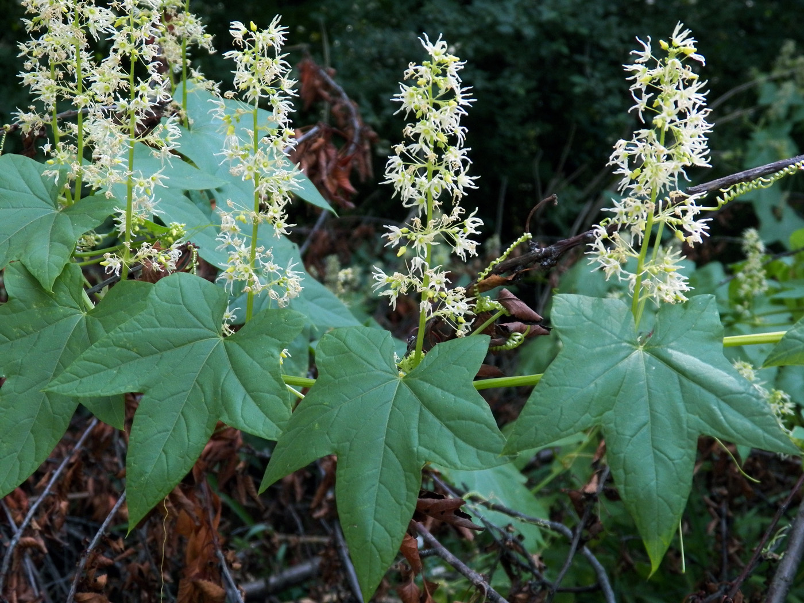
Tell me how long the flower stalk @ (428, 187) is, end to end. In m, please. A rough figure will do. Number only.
0.16
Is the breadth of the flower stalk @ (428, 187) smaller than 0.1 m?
yep
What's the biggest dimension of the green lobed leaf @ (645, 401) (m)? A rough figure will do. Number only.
0.13
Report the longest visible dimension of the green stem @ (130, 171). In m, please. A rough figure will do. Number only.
0.14
